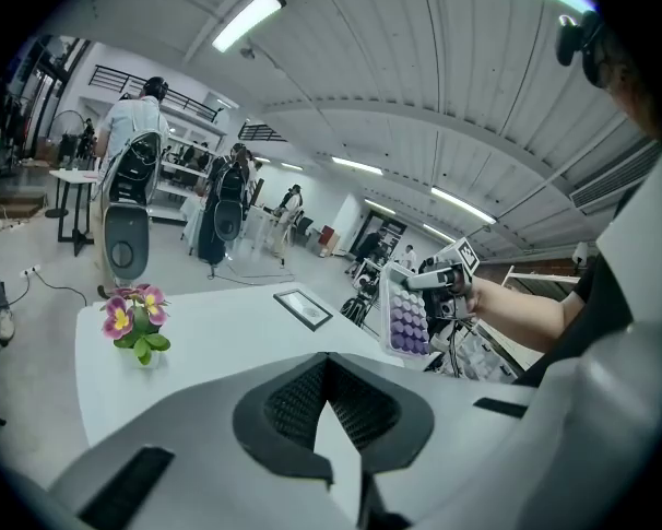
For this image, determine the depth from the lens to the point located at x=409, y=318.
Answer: approx. 0.24 m
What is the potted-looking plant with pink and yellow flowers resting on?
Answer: The flowers are on a white table.
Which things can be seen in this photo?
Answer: There are pink and yellow flowers, a white table, a dark-framed rectangular item, a clear tray of purple items, gripper jaws, several people and ceiling lights.
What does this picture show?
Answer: A wide-angle view from a gripper shows a white table with flowers and a framed item on it, a person at the right holding a device near a tray of purple items, and other people working in a large bright room.
